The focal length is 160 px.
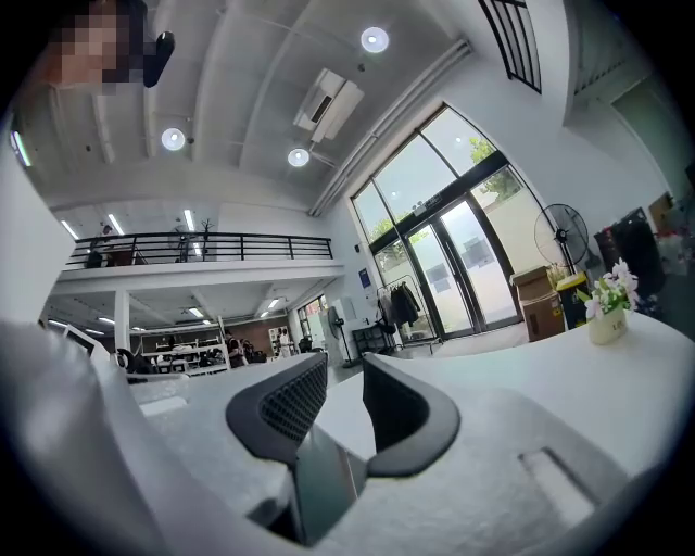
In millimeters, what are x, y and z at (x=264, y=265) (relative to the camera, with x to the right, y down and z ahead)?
(-1764, -180, 3456)

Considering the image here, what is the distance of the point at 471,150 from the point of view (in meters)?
2.149

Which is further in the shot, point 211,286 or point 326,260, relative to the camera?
point 326,260

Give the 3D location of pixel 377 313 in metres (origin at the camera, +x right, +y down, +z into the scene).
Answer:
(0.806, 0.951, 3.831)

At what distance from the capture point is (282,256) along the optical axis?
162.88 inches

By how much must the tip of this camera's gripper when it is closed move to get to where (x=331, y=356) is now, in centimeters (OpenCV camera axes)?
(-34.7, 242.3, 447.4)

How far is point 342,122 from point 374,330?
5.006 meters

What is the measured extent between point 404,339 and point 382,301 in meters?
1.170

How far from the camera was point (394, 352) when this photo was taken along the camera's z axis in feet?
11.144

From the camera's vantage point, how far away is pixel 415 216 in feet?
10.580

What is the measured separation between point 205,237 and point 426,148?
5475 mm

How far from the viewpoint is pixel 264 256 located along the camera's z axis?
3.852m

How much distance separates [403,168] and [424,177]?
62.6 centimetres

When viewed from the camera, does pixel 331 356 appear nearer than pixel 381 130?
No

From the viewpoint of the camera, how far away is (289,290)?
536.7 cm

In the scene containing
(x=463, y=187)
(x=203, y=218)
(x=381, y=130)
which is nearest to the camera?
(x=463, y=187)

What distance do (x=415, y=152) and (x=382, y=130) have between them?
0.912 m

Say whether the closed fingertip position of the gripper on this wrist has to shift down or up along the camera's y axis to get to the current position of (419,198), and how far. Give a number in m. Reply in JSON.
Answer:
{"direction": "up", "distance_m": 1.666}

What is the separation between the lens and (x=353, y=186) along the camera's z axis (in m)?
4.341

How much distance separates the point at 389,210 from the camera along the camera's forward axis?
3766mm

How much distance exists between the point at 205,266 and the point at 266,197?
2865mm

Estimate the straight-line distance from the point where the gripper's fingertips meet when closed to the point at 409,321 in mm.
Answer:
3102

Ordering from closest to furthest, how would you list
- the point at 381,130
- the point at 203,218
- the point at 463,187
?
the point at 463,187 < the point at 381,130 < the point at 203,218

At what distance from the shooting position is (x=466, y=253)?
100.28 inches

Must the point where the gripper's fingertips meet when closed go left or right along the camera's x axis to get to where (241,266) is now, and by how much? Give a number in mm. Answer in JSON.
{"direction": "left", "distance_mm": 2137}

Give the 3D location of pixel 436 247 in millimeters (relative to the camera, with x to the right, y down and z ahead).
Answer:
(1837, -529, 3002)
